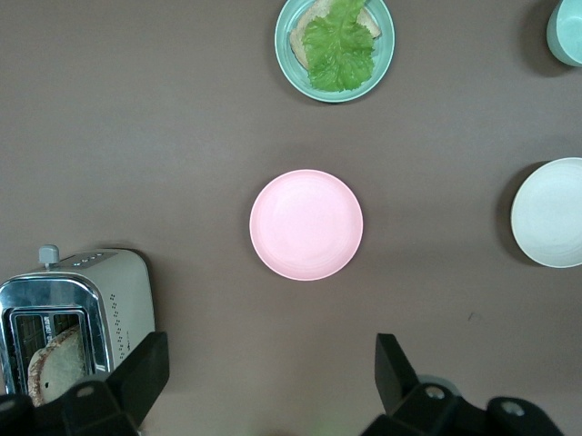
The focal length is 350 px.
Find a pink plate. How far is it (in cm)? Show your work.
Pixel: (306, 224)
Endpoints: (249, 225), (363, 225)
Size in the image = 363 - 249 = 114 px
Real size ≈ 20.0 cm
Distance from the camera = focal length × real size / size in the image = 350 × 20.0 / 114 = 61.4 cm
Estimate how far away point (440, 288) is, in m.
0.664
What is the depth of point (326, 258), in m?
0.644
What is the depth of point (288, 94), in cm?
60.8
